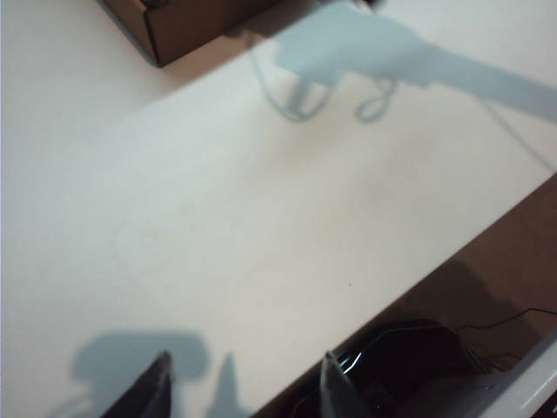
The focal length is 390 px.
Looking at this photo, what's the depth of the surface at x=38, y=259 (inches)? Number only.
11.9

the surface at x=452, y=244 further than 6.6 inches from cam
yes

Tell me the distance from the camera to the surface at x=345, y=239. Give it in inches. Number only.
13.1

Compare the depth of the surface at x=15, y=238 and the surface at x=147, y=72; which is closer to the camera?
surface at x=15, y=238

